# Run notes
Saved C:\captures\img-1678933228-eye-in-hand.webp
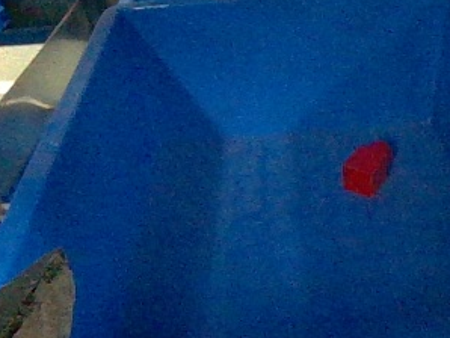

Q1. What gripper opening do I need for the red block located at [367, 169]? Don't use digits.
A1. five centimetres

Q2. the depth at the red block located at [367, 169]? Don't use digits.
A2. fifty-eight centimetres

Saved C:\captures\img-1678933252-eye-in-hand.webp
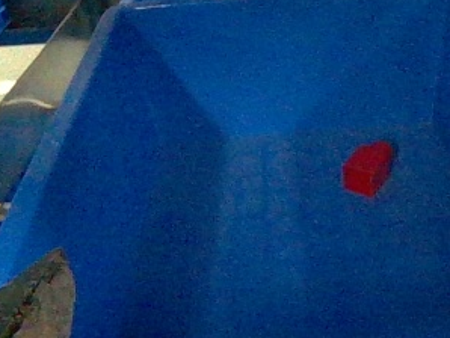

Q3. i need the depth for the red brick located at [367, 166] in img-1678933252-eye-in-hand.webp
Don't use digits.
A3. fifty-eight centimetres

